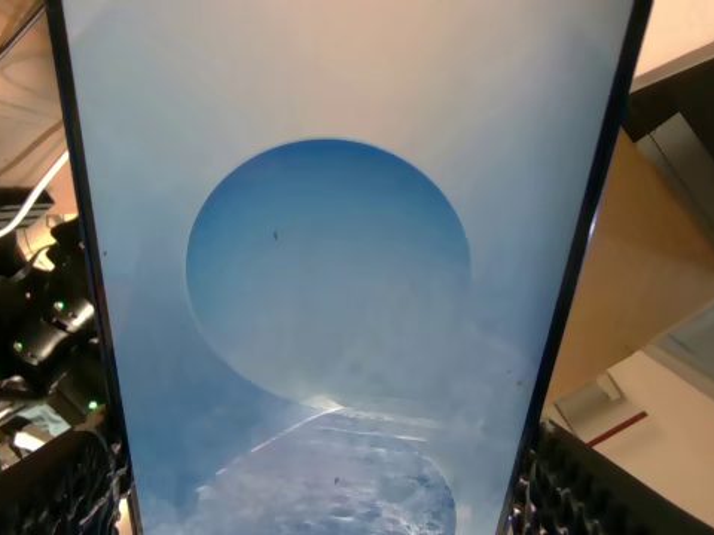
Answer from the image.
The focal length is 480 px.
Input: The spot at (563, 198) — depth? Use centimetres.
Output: 7.8
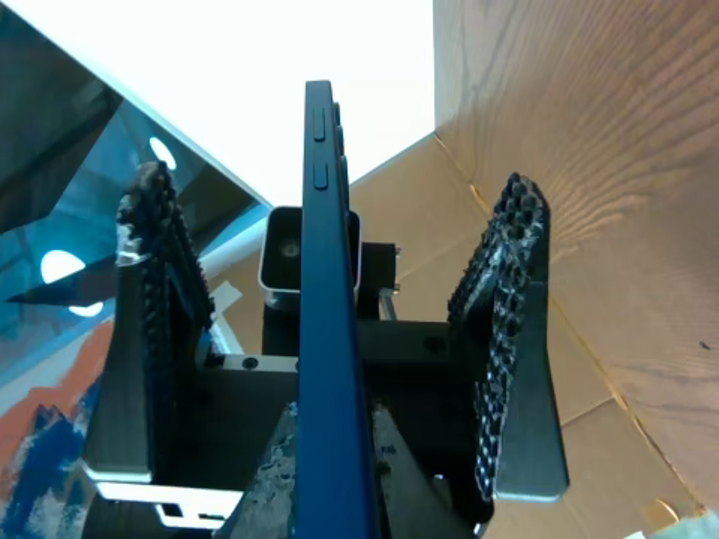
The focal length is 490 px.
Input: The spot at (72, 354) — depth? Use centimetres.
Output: 105.7
